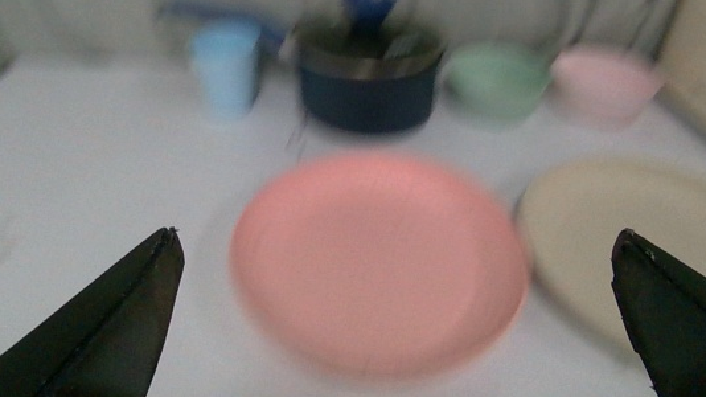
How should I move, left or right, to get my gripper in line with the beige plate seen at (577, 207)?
From what I can see, right.

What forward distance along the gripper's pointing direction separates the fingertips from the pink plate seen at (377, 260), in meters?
Approximately 0.240 m.

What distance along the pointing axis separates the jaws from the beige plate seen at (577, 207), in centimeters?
29.5 cm from the fingertips.

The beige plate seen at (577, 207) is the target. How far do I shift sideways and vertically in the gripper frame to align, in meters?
You'd move 0.208 m to the right and 0.235 m down.

